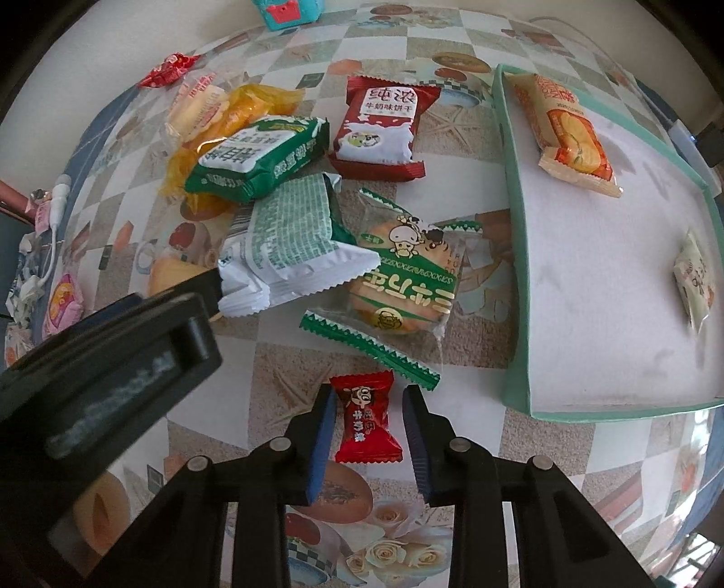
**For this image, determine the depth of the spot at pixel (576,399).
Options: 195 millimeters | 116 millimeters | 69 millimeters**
116 millimeters

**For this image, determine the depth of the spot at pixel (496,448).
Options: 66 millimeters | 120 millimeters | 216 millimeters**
120 millimeters

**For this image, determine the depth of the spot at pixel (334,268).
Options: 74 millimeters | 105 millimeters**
105 millimeters

